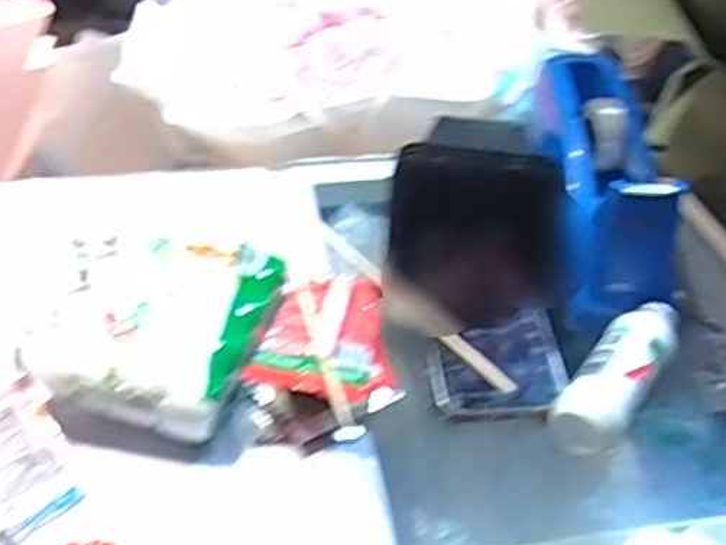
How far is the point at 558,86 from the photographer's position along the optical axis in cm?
63.0

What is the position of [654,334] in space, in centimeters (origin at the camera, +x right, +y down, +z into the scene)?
(16.8, 3.5, 49.7)

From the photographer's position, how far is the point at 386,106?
836 mm

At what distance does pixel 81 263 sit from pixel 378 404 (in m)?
0.21

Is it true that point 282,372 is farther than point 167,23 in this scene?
No

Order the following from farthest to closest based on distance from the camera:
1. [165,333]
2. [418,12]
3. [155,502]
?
[418,12]
[165,333]
[155,502]

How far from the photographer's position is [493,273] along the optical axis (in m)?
0.53

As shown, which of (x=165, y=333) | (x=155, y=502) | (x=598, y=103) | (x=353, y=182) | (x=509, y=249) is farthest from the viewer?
(x=353, y=182)

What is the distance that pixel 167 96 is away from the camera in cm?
90.3

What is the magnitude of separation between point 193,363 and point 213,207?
8.77 inches

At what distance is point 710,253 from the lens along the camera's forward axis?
63.0cm

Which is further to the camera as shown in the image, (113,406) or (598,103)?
(598,103)

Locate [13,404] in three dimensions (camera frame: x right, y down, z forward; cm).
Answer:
(-18.4, 6.9, 46.2)

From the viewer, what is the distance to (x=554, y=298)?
1.776 ft

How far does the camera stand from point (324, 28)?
1008mm

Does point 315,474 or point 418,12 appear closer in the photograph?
point 315,474

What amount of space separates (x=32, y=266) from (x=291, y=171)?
0.747 feet

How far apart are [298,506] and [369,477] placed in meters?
0.04

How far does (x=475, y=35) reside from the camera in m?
1.04

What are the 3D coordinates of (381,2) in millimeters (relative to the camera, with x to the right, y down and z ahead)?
(22, -334, 1046)

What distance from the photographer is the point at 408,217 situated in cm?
53.1

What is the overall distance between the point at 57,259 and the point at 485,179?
0.28 meters

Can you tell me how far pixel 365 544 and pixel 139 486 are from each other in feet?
0.38
